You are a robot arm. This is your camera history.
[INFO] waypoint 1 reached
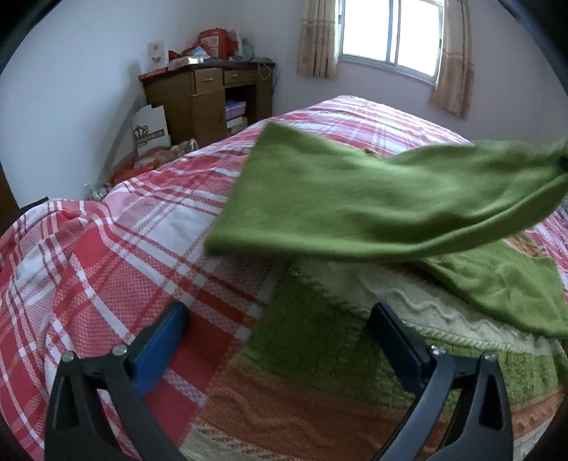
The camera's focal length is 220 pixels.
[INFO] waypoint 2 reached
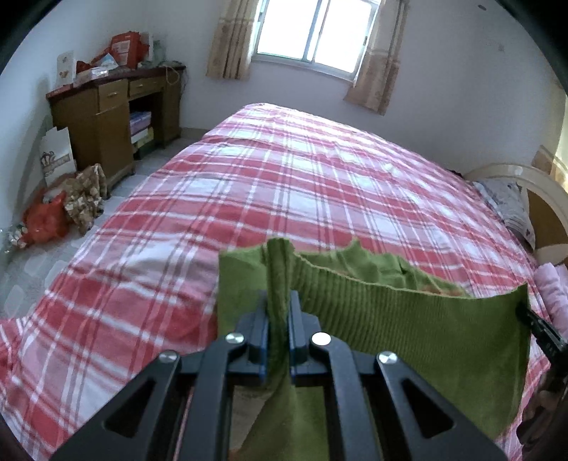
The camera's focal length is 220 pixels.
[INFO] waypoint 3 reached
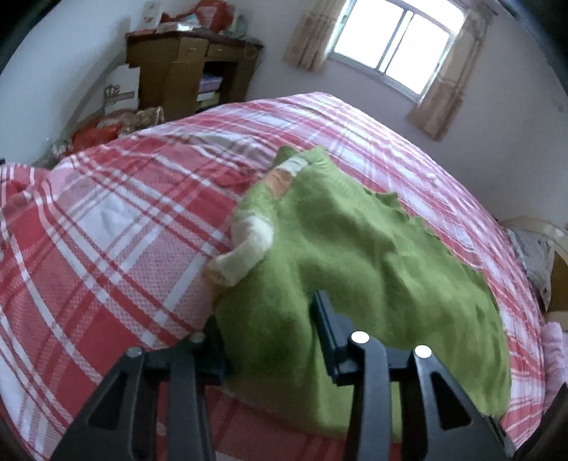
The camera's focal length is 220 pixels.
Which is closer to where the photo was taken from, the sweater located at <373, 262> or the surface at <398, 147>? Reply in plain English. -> The nearer to the camera, of the sweater located at <373, 262> and the surface at <398, 147>, is the sweater located at <373, 262>.
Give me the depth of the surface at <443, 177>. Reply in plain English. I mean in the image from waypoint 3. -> The camera is separated from the surface at <443, 177> by 29.6 in.
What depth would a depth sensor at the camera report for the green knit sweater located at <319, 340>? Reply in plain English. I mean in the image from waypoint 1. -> Relative to the camera, the green knit sweater located at <319, 340> sits at a depth of 3.8 in.
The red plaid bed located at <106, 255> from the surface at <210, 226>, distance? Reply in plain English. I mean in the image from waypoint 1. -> The distance of the red plaid bed located at <106, 255> from the surface at <210, 226> is about 3.6 in.
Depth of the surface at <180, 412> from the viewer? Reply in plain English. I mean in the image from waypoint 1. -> The depth at the surface at <180, 412> is 2.8 in.
